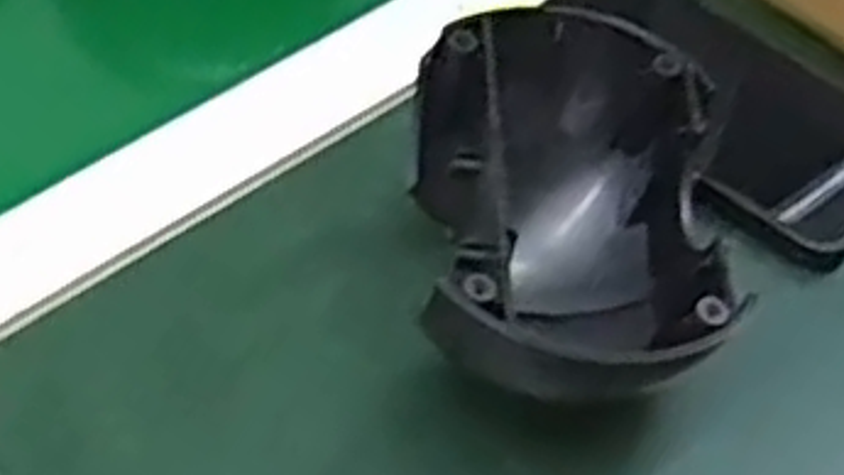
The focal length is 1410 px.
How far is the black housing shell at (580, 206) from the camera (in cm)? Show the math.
Opposite edges: (580, 11), (582, 406)
Real size: about 12.3 cm
Apparent size = sqrt((582 - 580)^2 + (406 - 11)^2) = 395 px
Depth = focal length * real size / apparent size = 1410 * 12.3 / 395 = 43.9 cm
